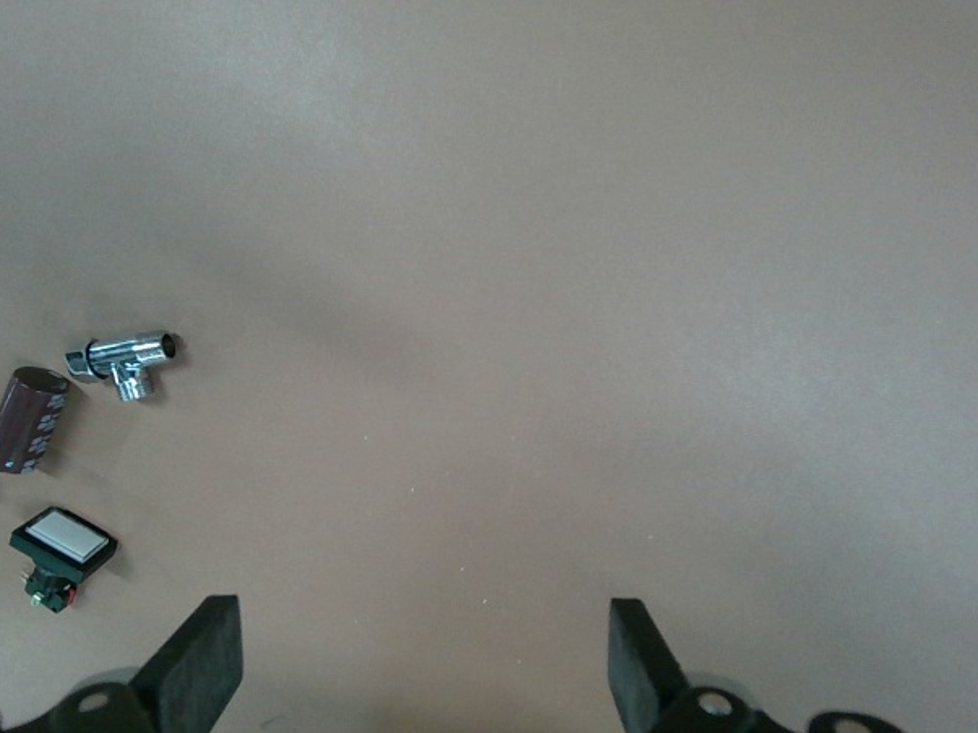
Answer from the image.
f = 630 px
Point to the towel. The camera can't see the towel from here.
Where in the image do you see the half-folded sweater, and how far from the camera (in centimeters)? No half-folded sweater in view, so I can't say.
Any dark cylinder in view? Yes.
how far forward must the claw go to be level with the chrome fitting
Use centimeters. Along the tool axis, the chrome fitting sits beyond the tool tip by 20.3 centimeters.
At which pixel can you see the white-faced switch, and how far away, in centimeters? (62, 548), 38.1 centimeters
